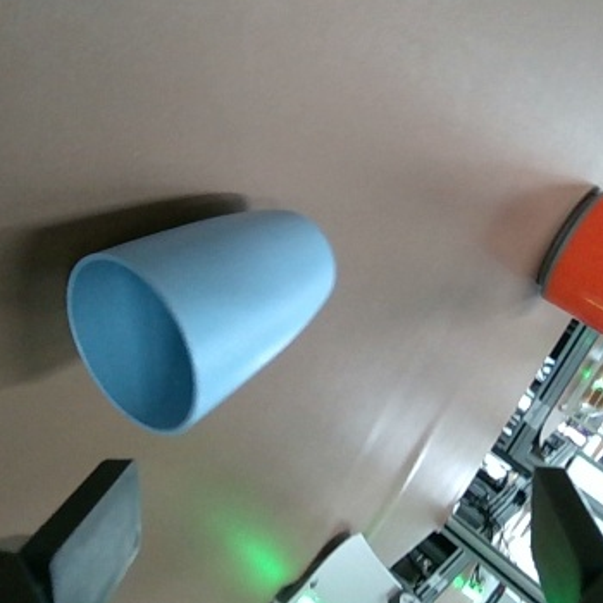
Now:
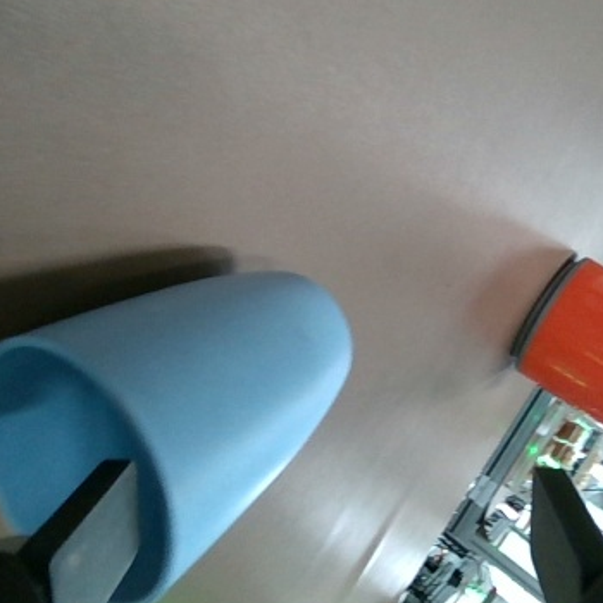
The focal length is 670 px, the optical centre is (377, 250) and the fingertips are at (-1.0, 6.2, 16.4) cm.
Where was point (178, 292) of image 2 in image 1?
[199, 226]
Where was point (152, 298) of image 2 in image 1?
[180, 231]
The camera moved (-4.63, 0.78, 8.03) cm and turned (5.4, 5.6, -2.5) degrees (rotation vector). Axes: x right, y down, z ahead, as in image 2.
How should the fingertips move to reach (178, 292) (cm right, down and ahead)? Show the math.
In image 1: (199, 226)
Lens distortion: small
Corrected for the turn = (199, 226) rotated by (-5.4, -5.6, 2.5) degrees = (127, 280)
Disparity in x = 127 − 178 = -51 px
Pixels from centre = 127 − 377 = -250 px
Depth = (focal length × move right − pixels from centre × move ahead) ÷ disparity = (670 × (-4.63) − (-250) × 8.03) ÷ (-51) = (-3102.1 − (-2007.5)) ÷ (-51) = -1094.6 ÷ (-51) = 21.5 cm
Right of the camera = (x − centre x) × depth ÷ focal length = (178 − 377) × 21.5 ÷ 670 = -6.4 cm
Down from the camera = (y − centre y) × depth ÷ focal length = (292 − 250) × 21.5 ÷ 670 = 1.3 cm
Offset = (right, down, depth) − fingertips = (-6.4, 1.3, 21.5) − (-1.0, 6.2, 16.4) = (-5.4, -4.9, 5.1) cm
If I closed now, would that point be between the fingertips? no
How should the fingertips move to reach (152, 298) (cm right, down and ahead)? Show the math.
In image 1: (180, 231)
Lens distortion: small
Corrected for the turn = (180, 231) rotated by (-5.4, -5.6, 2.5) degrees = (106, 284)
Disparity in x = 106 − 152 = -46 px
Pixels from centre = 106 − 377 = -271 px
Depth = (focal length × move right − pixels from centre × move ahead) ÷ disparity = (670 × (-4.63) − (-271) × 8.03) ÷ (-46) = (-3102.1 − (-2176.13)) ÷ (-46) = -925.97 ÷ (-46) = 20.1 cm
Right of the camera = (x − centre x) × depth ÷ focal length = (152 − 377) × 20.1 ÷ 670 = -6.8 cm
Down from the camera = (y − centre y) × depth ÷ focal length = (298 − 250) × 20.1 ÷ 670 = 1.4 cm
Offset = (right, down, depth) − fingertips = (-6.8, 1.4, 20.1) − (-1.0, 6.2, 16.4) = (-5.8, -4.8, 3.7) cm
If I closed now, would that point be between the fingertips? no
